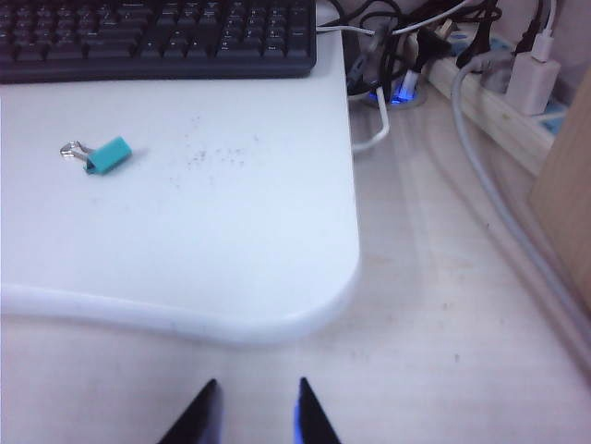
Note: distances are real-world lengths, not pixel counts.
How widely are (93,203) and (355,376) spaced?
173 mm

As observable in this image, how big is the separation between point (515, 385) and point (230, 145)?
0.22m

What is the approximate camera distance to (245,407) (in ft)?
0.70

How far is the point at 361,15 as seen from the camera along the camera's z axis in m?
0.51

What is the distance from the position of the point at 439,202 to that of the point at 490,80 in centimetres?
13.9

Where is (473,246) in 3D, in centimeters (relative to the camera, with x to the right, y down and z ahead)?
(11.8, 1.8, 29.0)

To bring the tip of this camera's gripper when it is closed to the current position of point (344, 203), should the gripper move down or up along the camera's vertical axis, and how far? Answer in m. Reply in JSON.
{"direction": "up", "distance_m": 0.047}

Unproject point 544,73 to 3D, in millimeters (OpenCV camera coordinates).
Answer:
(188, -114, 326)

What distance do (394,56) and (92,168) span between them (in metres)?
0.32

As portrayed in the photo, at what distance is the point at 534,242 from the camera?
0.29 meters

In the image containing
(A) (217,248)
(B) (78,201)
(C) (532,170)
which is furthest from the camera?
(C) (532,170)

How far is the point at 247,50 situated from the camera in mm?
344

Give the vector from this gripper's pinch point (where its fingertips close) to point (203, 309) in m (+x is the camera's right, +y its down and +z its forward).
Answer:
(-0.034, 0.002, 0.090)

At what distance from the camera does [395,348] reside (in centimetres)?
23.5

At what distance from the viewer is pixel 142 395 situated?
21.7 cm

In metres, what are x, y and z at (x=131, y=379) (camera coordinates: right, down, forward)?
(-0.090, 0.084, 0.224)

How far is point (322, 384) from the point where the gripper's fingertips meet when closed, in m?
0.14

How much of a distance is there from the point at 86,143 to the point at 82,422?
0.17 meters

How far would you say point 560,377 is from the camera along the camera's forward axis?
0.22 meters

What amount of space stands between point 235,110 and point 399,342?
0.20 metres

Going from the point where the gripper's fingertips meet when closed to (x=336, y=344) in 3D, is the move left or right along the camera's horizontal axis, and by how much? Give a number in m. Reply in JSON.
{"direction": "right", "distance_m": 0.029}

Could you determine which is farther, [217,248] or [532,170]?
[532,170]

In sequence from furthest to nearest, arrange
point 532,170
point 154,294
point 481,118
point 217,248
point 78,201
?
point 481,118 > point 532,170 > point 78,201 > point 217,248 > point 154,294

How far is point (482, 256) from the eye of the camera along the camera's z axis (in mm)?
283

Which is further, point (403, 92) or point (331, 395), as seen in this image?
point (403, 92)

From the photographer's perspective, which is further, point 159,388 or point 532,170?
point 532,170

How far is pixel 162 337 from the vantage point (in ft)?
0.79
